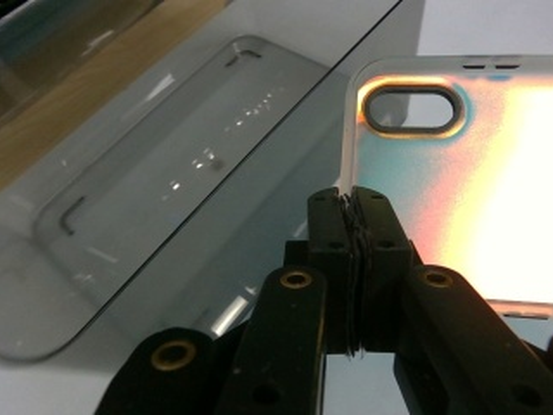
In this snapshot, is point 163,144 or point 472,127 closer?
point 472,127

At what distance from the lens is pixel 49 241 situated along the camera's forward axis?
0.257 m

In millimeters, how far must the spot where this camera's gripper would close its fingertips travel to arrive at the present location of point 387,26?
102

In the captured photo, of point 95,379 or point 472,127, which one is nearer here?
point 472,127

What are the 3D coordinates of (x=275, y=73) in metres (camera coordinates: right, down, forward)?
(0.000, -0.103, 0.290)

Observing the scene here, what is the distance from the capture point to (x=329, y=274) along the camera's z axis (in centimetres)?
7.7

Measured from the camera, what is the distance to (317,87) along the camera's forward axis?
0.140 meters

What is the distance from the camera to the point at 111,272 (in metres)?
0.236

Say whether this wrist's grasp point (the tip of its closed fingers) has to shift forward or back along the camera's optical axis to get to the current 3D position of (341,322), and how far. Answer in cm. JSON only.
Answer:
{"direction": "back", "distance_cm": 3.3}

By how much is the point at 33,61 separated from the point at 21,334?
0.159 meters

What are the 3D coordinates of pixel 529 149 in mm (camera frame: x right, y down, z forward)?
(66, -15, 92)

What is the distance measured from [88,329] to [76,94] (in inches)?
10.47

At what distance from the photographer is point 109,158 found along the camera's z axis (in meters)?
0.282

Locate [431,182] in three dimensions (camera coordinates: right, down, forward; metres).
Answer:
(0.042, -0.007, 0.098)

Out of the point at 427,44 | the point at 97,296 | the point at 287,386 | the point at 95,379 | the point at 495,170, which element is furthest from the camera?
the point at 427,44

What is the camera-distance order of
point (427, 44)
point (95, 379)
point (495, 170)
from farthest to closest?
1. point (427, 44)
2. point (95, 379)
3. point (495, 170)

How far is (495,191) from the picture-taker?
95mm

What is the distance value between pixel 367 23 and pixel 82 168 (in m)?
0.245

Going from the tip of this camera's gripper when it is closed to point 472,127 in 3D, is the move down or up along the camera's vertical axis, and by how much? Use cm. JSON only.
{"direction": "up", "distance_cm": 2.9}

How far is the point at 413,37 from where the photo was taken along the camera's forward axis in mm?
189

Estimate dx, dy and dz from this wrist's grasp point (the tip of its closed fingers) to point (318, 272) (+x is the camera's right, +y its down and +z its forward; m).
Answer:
(-0.011, 0.005, -0.039)

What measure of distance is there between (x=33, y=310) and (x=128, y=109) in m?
0.156

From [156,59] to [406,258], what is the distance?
0.310m

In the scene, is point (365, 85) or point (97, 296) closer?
point (365, 85)

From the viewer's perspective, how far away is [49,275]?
0.801ft

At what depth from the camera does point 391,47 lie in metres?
0.174

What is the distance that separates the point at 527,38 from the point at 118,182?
310 mm
